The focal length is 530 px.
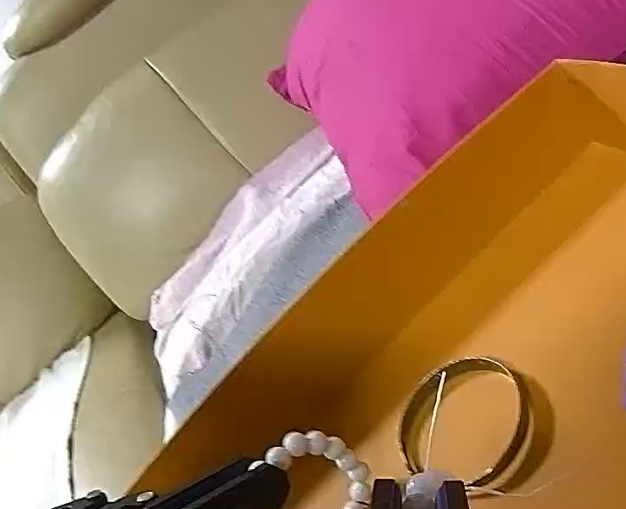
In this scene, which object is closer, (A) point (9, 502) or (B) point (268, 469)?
(B) point (268, 469)

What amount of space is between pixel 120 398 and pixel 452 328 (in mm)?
404

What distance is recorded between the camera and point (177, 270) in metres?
0.614

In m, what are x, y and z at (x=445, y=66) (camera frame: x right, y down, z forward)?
(0.077, -0.121, 0.314)

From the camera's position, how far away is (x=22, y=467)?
1.650ft

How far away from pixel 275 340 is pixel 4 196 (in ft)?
2.505

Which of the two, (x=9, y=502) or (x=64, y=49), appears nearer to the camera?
(x=9, y=502)

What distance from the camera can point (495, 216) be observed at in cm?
27.7

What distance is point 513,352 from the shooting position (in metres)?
0.218

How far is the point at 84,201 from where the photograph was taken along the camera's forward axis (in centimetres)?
63.8

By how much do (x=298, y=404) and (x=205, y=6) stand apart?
60.3cm

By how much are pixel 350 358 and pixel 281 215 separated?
26.4cm

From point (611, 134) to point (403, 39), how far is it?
0.155 meters

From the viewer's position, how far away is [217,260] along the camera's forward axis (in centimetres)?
55.8

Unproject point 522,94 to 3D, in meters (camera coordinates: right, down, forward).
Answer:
(0.105, -0.088, 0.256)

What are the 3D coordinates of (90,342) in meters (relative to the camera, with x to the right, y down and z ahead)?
(-0.319, 0.110, 0.701)

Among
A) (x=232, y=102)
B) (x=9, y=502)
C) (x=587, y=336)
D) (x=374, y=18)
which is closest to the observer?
(x=587, y=336)

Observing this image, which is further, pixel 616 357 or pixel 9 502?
pixel 9 502

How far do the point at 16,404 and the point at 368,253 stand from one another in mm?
641

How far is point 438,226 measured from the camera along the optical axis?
269 mm

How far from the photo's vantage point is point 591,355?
190 millimetres

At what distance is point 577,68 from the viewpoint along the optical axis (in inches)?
9.72

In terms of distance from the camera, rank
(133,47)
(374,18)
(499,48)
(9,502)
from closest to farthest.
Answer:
(499,48) < (374,18) < (9,502) < (133,47)
